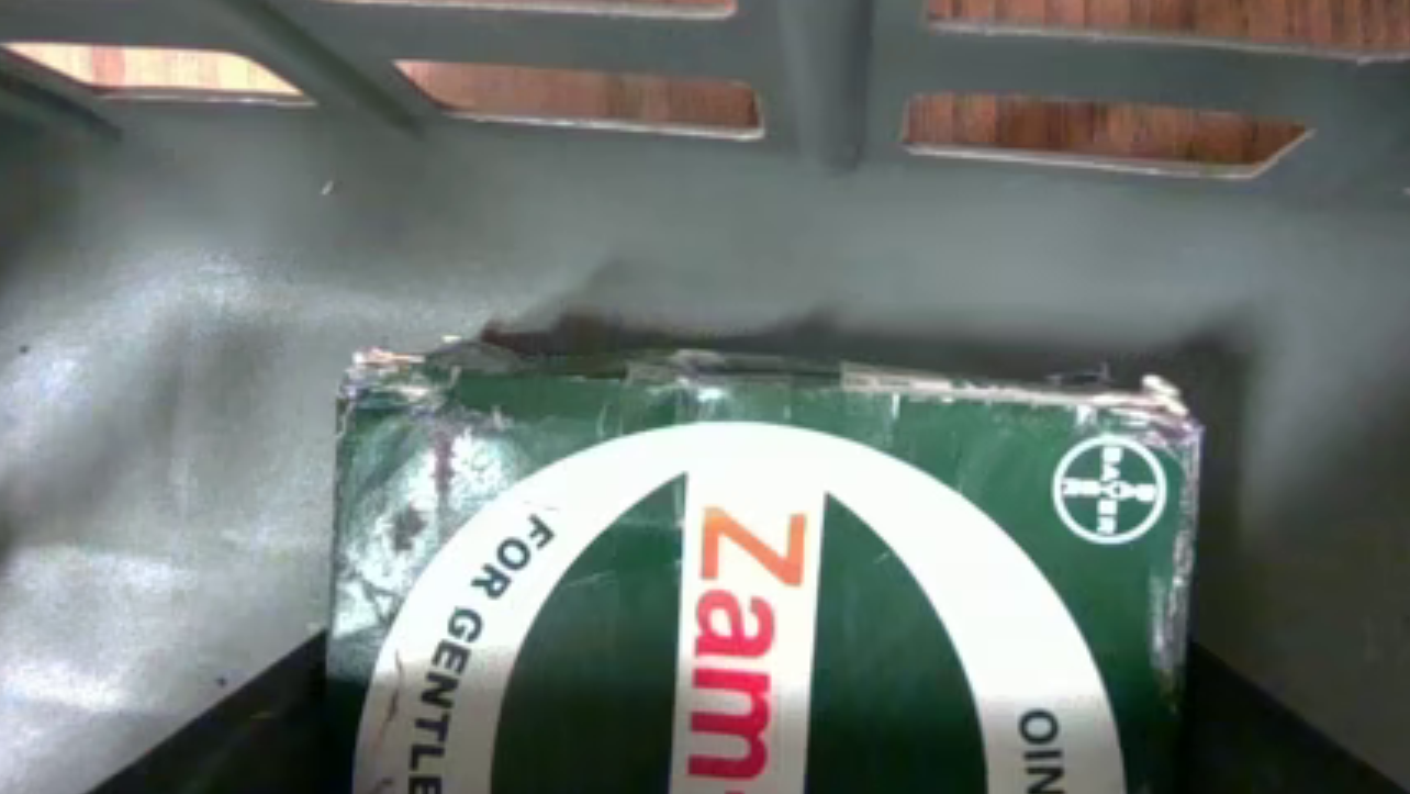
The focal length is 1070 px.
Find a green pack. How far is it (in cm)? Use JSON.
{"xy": [759, 621], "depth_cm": 8.1}
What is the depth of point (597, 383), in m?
0.082
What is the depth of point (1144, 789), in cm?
7.8
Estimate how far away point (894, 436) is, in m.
0.080
